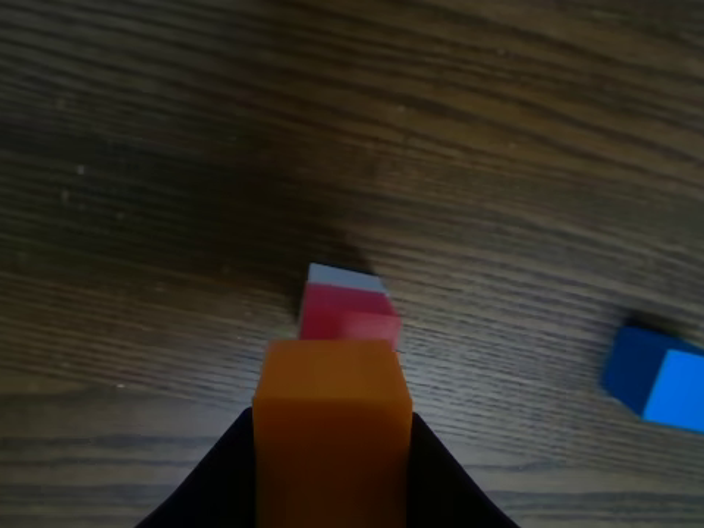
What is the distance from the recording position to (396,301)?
17.9cm

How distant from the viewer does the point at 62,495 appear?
182 mm

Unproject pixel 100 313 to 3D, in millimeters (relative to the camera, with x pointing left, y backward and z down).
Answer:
(94, -171, 18)

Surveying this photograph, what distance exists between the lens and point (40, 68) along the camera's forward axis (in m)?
0.16

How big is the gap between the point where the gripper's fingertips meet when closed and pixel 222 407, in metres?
0.10

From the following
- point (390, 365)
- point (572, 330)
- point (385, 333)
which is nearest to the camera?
point (390, 365)

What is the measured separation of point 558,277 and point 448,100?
0.08m

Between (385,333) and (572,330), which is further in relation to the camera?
(572,330)

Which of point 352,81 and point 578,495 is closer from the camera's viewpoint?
point 352,81

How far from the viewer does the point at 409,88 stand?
16.6cm

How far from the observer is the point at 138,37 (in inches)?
6.17

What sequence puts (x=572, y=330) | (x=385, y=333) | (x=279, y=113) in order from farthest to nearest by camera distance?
1. (x=572, y=330)
2. (x=279, y=113)
3. (x=385, y=333)

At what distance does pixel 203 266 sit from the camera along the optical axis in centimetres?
17.1

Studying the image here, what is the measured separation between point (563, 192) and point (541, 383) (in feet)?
0.24

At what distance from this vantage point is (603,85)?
0.562 ft

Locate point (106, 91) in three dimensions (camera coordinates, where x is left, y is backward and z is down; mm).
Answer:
(85, -159, -59)

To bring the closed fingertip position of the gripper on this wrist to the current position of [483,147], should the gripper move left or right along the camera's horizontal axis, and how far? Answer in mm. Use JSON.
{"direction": "right", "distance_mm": 52}

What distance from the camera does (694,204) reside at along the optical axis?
181 mm

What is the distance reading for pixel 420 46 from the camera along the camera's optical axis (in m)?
0.16

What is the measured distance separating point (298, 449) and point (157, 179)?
122mm

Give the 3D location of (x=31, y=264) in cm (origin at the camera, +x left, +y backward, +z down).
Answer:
(11.7, -16.6, 0.0)

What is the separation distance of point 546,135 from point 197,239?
13.1 cm

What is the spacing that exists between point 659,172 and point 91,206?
20.6 cm

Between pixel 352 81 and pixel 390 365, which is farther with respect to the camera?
pixel 352 81

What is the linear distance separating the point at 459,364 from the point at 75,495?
161 mm

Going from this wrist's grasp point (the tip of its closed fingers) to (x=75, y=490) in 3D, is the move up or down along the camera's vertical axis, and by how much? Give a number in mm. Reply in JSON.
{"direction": "down", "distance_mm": 54}

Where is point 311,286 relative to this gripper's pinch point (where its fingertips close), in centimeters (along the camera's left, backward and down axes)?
(0.8, -5.2, -2.9)
